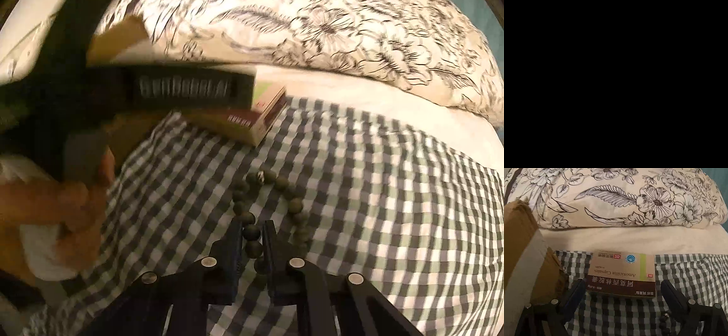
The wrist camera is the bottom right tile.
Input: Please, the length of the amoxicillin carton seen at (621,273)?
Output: about 10.2 cm
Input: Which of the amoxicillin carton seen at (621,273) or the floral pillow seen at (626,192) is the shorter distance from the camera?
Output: the amoxicillin carton
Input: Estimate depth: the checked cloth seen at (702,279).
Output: about 16.5 cm
